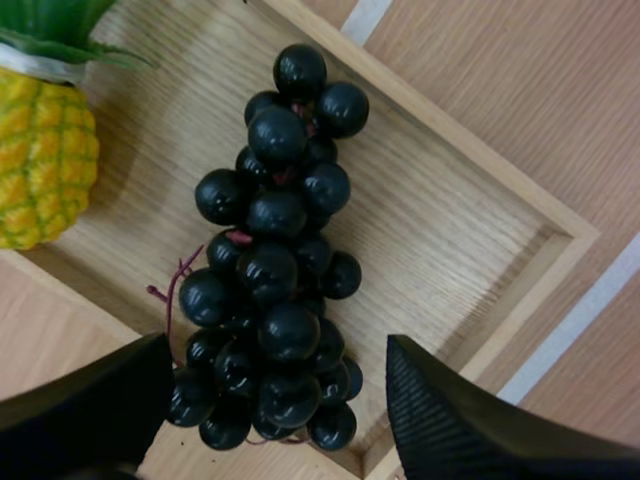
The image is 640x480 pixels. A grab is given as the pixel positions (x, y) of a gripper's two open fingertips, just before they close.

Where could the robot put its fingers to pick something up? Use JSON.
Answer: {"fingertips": [[162, 290], [363, 299]]}

